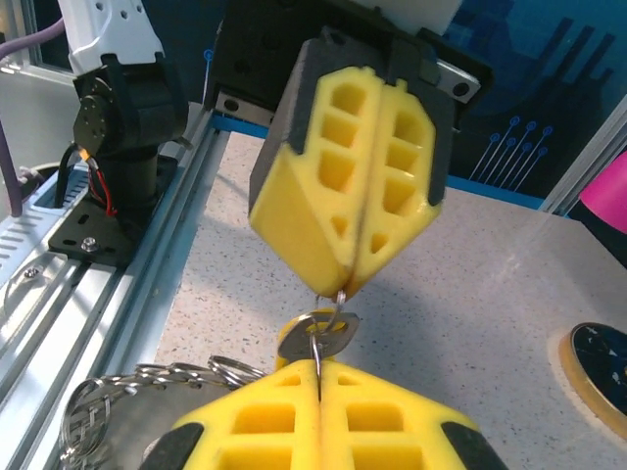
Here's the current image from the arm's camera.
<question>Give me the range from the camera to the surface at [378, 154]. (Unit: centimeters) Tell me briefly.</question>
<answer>The z-distance from the camera to the surface at [378, 154] is 10.7 centimeters.</answer>
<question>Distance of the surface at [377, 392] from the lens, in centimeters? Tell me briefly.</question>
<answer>From where the picture was taken, the surface at [377, 392] is about 7.4 centimeters away.</answer>
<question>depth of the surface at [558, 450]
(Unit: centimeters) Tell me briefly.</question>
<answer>From the viewpoint of this photo, the surface at [558, 450] is 33.5 centimeters away.</answer>
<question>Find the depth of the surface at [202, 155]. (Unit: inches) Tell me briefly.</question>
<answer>The depth of the surface at [202, 155] is 22.4 inches.</answer>
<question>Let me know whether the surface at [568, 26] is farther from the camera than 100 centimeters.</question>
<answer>No.</answer>
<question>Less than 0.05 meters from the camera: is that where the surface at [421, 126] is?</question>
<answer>No.</answer>
